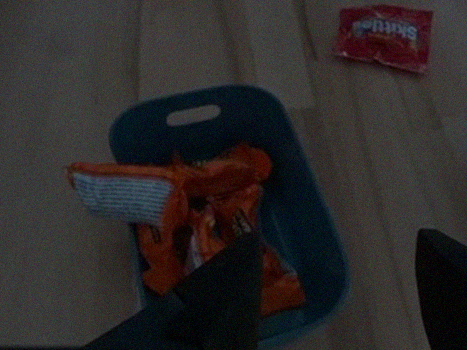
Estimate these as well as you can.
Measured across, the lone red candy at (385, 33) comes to 7.8 centimetres.
